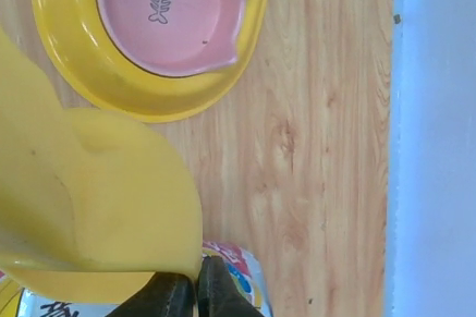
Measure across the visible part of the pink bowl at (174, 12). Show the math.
Real size ≈ 12.5 cm
Endpoints: (99, 12), (243, 12)
Apparent size = 243 - 99 = 144 px
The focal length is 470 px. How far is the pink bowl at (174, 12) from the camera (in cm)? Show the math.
Depth = focal length · real size / apparent size = 470 · 12.5 / 144 = 40.8 cm
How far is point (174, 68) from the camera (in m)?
0.41
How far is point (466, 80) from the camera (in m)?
0.50
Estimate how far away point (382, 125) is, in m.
0.57
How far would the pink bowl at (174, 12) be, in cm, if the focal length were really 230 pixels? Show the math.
Depth = focal length · real size / apparent size = 230 · 12.5 / 144 = 20.0 cm
